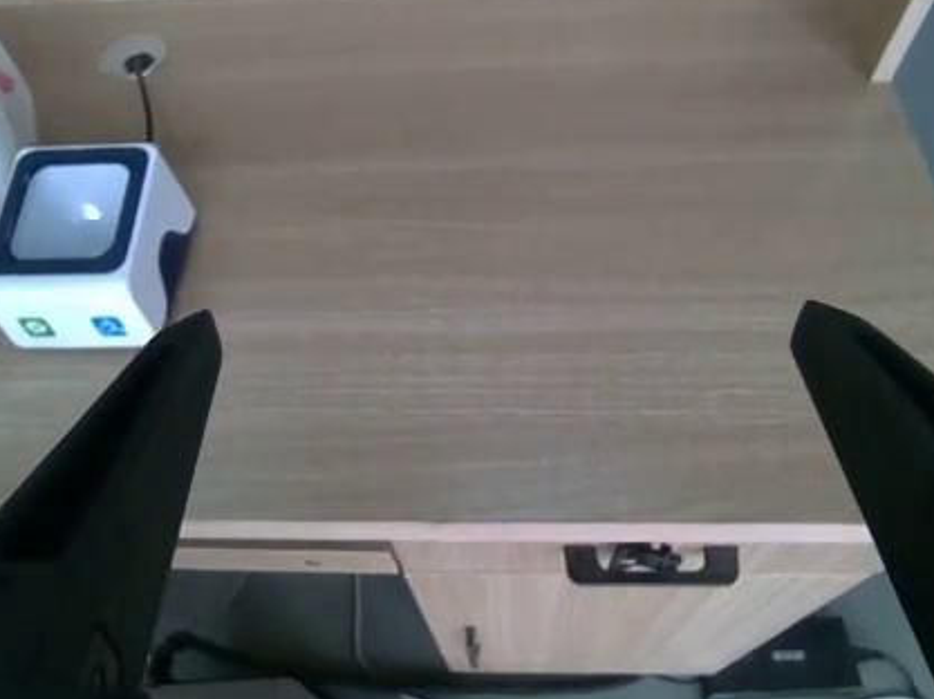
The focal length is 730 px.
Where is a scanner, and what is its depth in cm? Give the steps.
Pixel: (79, 225)
Endpoints: (86, 144), (86, 348)
Size in the image = 348 - 144 = 204 px
True size ≈ 12.6 cm
Distance from the camera = focal length * true size / size in the image = 730 * 12.6 / 204 = 45.1 cm
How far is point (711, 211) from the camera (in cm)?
48.0
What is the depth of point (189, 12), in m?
0.630
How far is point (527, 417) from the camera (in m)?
0.406
